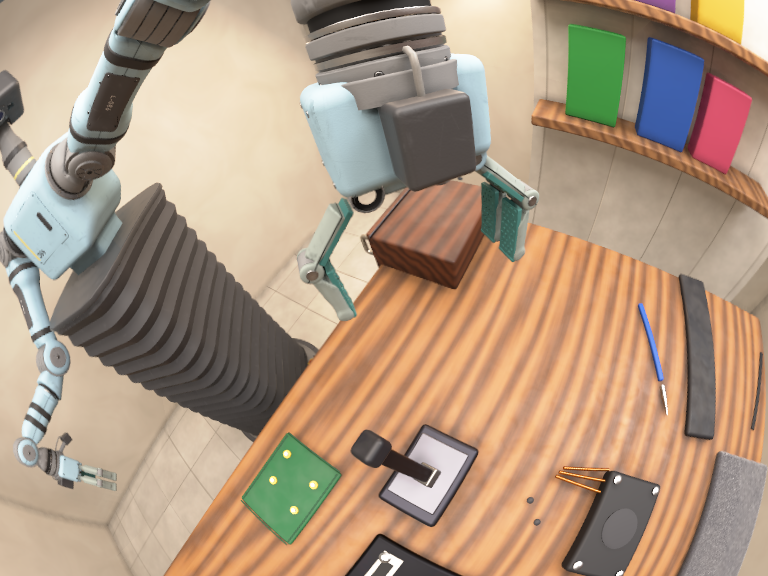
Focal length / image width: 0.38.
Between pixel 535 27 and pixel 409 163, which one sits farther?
pixel 535 27

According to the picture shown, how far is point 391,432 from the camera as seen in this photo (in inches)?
18.60

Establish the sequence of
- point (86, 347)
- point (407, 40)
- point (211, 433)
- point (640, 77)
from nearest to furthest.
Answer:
point (407, 40), point (86, 347), point (640, 77), point (211, 433)

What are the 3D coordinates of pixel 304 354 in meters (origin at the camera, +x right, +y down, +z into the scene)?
(-0.332, 0.277, 1.178)

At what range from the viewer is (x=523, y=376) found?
474 millimetres

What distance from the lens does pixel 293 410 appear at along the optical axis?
533 mm

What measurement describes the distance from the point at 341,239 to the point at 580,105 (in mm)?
1594

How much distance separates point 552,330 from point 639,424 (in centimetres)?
26.4

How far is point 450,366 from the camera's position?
0.522 meters

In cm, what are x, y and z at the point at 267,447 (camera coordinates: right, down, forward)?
(-23.1, 31.6, 49.4)

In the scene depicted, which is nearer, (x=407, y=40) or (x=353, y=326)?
(x=407, y=40)

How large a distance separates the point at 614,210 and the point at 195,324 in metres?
1.546

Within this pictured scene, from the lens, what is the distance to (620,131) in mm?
633

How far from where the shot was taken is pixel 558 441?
1.275 ft

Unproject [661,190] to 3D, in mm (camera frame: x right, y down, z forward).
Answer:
(1107, -389, 756)

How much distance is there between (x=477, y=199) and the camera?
64.2cm

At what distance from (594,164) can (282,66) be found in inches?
66.59

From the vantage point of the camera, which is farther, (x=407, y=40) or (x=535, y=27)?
(x=535, y=27)

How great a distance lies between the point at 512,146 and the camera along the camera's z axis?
1332 millimetres

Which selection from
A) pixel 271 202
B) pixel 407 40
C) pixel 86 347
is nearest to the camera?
pixel 407 40

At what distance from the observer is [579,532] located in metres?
0.276

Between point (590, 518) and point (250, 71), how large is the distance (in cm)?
204.8

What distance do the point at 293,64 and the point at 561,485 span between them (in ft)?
6.952
